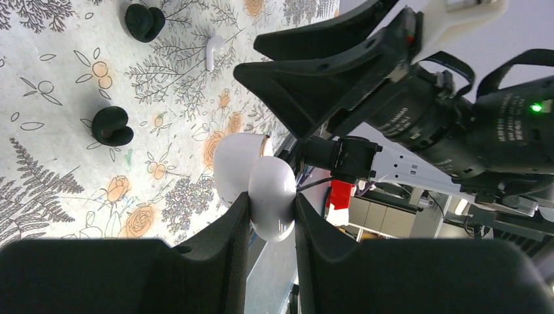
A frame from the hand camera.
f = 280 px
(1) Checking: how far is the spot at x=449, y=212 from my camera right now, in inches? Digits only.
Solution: 40.2
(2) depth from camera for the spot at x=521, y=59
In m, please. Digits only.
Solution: 0.185
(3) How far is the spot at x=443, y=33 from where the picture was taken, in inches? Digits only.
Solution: 6.2
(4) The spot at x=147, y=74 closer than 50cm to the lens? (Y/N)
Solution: Y.
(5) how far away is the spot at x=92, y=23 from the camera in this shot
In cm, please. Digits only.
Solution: 15.6
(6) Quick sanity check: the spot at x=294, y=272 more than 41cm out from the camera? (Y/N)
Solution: Y.
